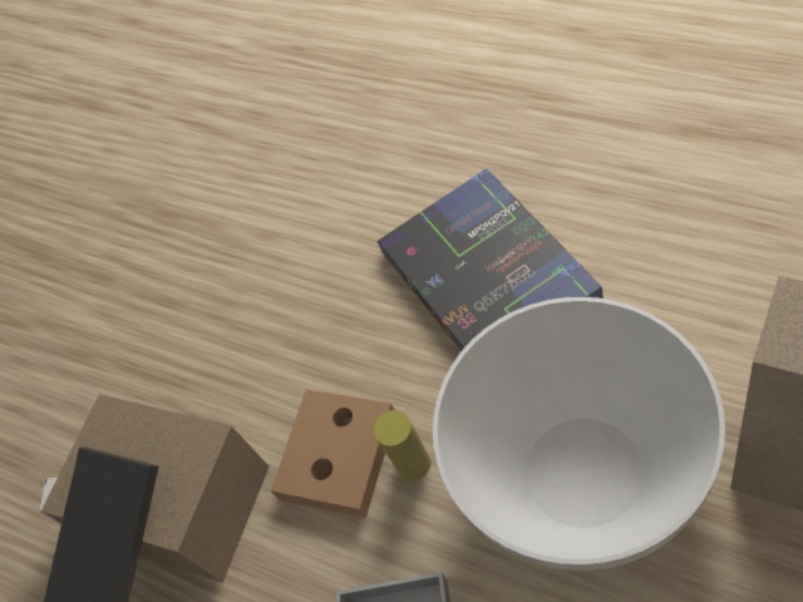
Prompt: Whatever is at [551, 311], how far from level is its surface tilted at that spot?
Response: 85 degrees.

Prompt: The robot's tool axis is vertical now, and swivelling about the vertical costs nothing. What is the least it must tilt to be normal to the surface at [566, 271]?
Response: 0 degrees.

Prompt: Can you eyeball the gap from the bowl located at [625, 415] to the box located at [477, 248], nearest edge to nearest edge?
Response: 3.3 centimeters.

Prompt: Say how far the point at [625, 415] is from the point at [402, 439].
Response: 15.9 centimeters.

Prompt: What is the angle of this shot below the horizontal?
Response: 57 degrees.

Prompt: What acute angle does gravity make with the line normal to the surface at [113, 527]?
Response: 22 degrees.

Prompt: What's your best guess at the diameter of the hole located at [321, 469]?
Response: 1.7 centimeters.

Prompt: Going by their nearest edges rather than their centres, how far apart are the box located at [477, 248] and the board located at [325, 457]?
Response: 6.7 centimeters.

